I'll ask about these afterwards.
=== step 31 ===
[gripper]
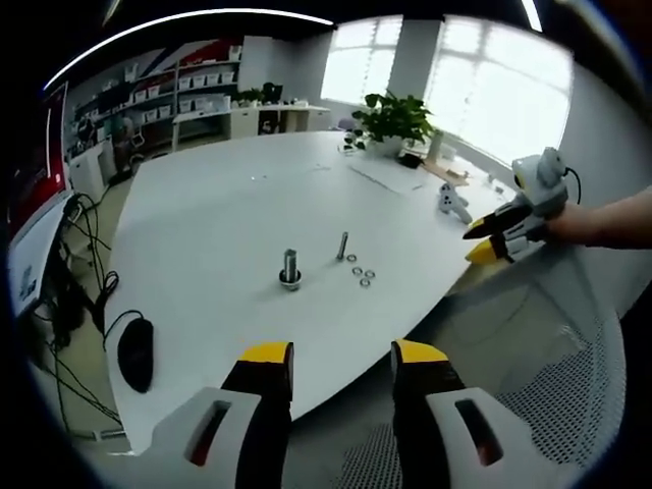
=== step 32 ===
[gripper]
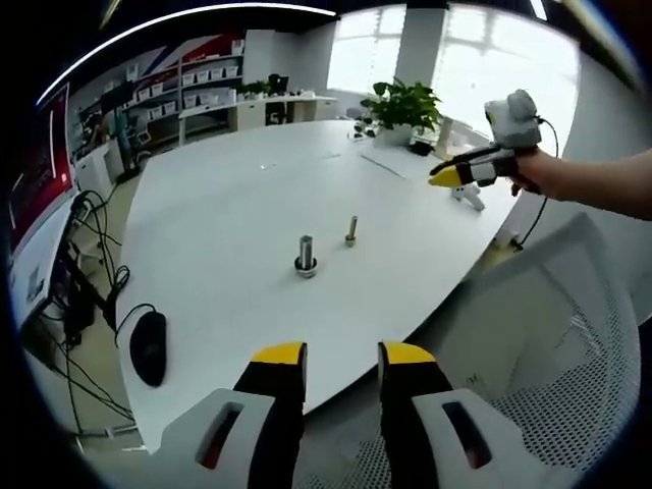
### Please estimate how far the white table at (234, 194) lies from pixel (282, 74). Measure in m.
Looks like 5.570 metres.

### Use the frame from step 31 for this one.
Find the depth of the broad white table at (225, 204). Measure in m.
I'd say 0.481 metres.

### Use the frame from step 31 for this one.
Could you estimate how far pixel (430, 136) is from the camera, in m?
The depth is 1.093 metres.

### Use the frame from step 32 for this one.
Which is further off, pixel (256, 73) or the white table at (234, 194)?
Pixel (256, 73) is more distant.

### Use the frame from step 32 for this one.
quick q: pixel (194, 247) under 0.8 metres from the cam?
Yes

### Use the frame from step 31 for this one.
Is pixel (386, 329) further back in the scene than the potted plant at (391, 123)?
No

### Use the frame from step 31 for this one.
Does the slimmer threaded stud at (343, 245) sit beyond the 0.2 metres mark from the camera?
Yes

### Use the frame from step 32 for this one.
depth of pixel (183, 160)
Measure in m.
Its depth is about 0.647 metres.

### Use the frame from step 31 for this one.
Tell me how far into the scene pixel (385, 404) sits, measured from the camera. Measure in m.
About 0.223 metres from the camera.

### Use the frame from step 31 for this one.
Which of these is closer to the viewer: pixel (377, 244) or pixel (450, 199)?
Pixel (377, 244) is in front.

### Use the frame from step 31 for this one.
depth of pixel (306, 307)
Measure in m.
0.310 metres or so.

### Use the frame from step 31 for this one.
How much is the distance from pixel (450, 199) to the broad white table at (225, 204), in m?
That's roughly 0.674 metres.

